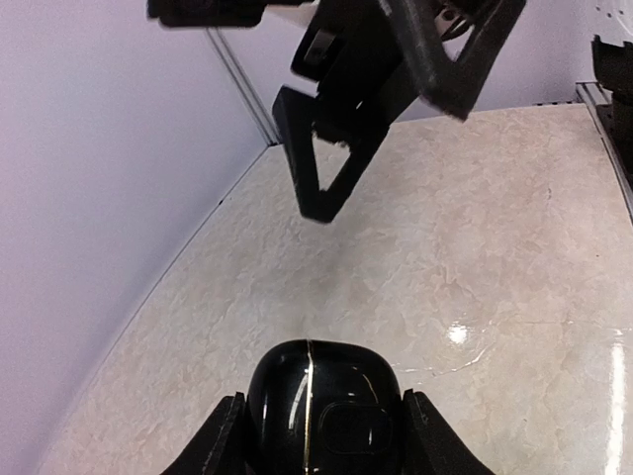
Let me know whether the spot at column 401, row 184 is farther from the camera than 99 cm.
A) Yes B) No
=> B)
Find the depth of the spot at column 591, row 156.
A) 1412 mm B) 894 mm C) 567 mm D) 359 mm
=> D)
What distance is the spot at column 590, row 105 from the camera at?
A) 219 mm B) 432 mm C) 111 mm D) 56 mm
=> B)
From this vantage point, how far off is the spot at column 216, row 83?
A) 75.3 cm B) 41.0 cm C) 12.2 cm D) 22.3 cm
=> A)
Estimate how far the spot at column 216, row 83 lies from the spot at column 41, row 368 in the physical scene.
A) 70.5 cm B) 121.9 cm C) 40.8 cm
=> A)
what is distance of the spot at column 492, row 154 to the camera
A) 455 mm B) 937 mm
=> A)
